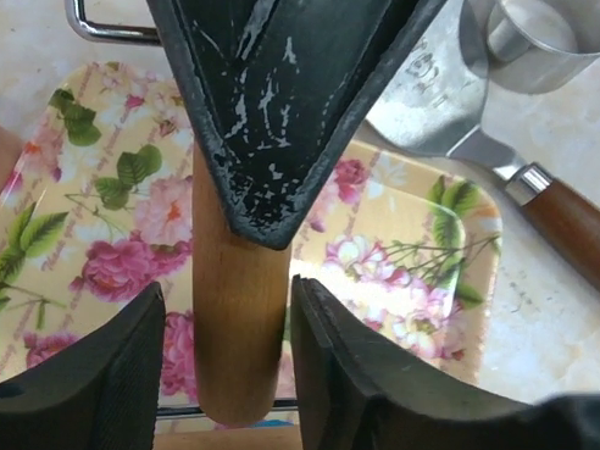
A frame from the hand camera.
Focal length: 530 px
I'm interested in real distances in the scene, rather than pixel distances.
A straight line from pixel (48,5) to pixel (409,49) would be 25 cm long.
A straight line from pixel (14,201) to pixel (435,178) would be 19 cm long.
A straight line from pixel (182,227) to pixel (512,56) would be 19 cm long.
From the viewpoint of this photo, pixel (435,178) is 26 cm away.
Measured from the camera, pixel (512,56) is 28 cm away.
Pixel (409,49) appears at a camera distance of 9 cm.
